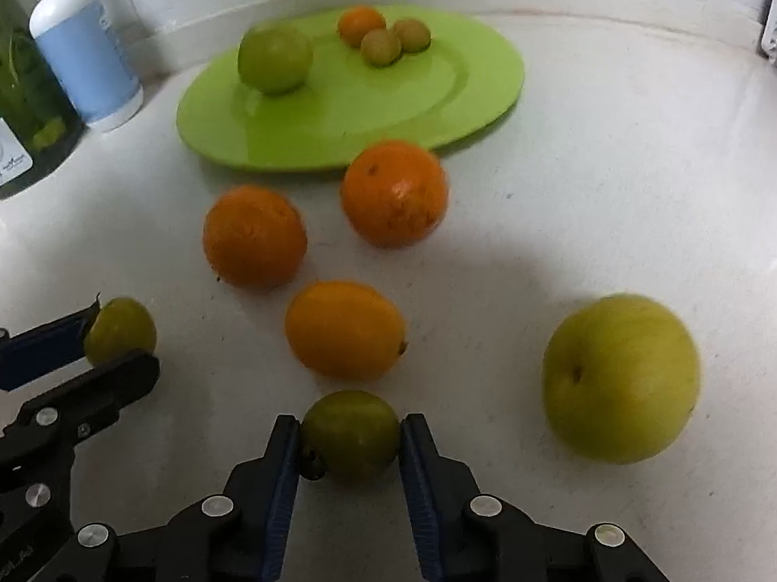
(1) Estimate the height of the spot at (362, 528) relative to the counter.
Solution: 0.000m
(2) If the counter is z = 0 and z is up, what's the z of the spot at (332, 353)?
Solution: 0.022m
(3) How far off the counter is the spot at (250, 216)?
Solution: 0.034m
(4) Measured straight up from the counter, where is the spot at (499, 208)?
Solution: 0.000m
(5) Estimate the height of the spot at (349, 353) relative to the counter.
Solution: 0.022m
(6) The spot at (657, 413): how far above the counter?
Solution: 0.039m
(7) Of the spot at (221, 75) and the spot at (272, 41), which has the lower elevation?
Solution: the spot at (221, 75)
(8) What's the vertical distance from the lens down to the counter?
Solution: 0.136m
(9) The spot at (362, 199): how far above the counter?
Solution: 0.028m
